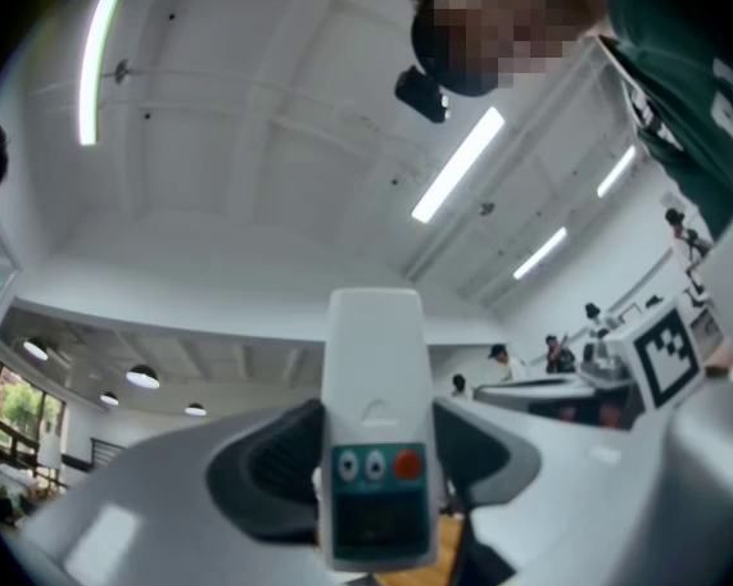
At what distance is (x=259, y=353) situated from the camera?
473.4 cm

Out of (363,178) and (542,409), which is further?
(363,178)

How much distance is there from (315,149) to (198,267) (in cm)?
177.1

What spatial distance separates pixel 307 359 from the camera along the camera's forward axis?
5.384 m

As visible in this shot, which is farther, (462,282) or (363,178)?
(462,282)

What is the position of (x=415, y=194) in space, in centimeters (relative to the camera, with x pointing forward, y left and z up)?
(245.8, -65.1, 135.9)

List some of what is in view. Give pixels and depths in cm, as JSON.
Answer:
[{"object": "white remote", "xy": [375, 426], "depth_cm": 9.4}]

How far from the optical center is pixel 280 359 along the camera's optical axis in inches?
204.86

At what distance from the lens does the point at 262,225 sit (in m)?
2.425

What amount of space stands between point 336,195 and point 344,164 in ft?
1.309

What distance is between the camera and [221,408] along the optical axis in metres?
4.703

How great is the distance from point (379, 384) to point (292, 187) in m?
2.618

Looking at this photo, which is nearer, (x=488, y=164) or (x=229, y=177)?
(x=229, y=177)

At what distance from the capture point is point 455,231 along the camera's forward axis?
2861 millimetres

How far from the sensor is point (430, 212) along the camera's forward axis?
1756 millimetres

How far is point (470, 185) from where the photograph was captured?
2363 mm

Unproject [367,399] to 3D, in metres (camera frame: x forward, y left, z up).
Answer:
(0.100, 0.000, -0.060)

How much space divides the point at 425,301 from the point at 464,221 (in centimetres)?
145.3
